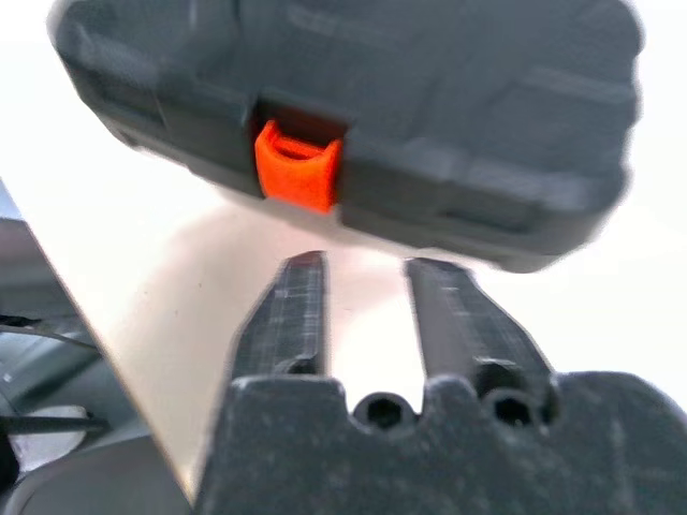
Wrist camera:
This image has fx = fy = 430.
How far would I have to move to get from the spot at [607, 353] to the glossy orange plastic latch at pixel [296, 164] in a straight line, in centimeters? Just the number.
14.1
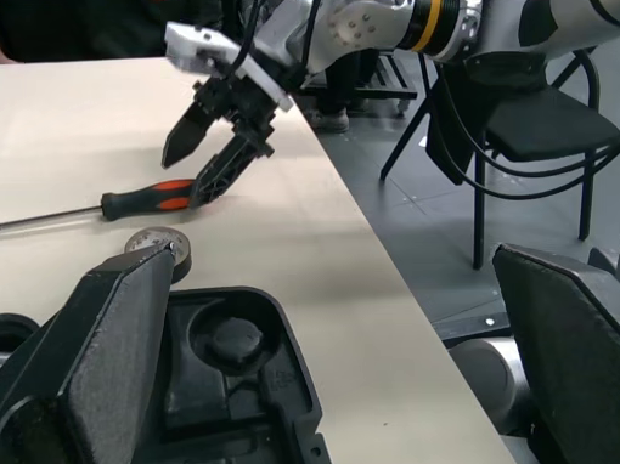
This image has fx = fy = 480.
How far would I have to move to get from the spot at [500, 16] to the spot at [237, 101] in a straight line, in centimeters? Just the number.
21.7
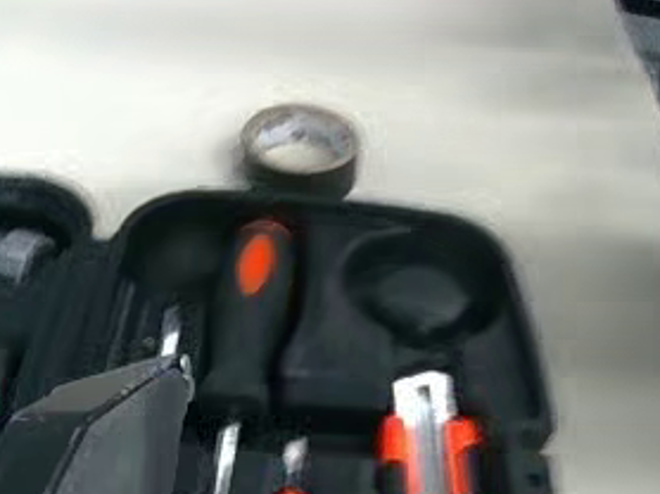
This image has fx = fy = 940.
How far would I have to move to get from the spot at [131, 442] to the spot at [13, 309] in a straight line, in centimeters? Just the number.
22.7
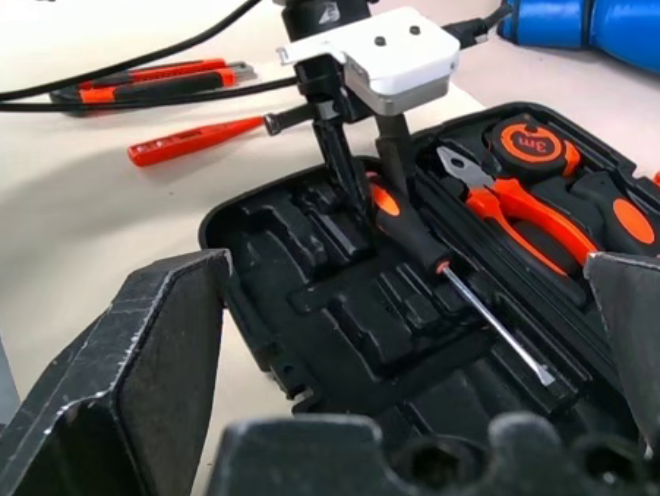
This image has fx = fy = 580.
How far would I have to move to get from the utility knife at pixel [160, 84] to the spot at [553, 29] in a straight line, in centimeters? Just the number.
34.9
